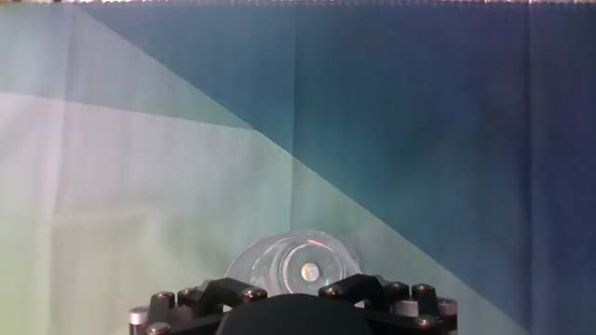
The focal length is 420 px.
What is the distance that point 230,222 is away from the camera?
36.0cm

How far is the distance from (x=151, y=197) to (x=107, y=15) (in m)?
0.171

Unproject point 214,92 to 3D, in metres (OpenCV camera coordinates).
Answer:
(-0.076, -0.063, 0.371)

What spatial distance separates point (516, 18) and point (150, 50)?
32.1 cm

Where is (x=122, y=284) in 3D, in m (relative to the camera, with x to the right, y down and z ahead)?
(-0.152, 0.103, 0.361)

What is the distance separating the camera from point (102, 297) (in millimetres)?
361

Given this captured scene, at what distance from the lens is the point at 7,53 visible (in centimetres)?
38.4

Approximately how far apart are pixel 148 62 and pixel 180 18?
4.9cm

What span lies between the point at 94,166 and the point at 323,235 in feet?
0.687

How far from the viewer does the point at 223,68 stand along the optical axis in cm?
37.3

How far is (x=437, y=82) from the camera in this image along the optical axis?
0.362m

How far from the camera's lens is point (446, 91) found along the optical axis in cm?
36.1

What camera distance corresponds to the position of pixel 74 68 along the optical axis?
380mm

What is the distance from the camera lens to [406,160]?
0.358 m

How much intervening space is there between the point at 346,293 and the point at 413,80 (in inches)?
10.34

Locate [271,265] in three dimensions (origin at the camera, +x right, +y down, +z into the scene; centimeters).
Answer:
(-2.2, 7.8, 32.0)

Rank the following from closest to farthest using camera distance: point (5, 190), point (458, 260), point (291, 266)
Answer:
point (291, 266) → point (458, 260) → point (5, 190)

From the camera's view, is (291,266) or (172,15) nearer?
(291,266)

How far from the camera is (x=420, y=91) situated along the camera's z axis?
36.2 cm

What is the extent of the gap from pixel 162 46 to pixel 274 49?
0.100 meters

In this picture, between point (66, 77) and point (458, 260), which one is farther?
point (66, 77)

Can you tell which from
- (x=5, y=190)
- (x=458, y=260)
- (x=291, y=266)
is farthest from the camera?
(x=5, y=190)
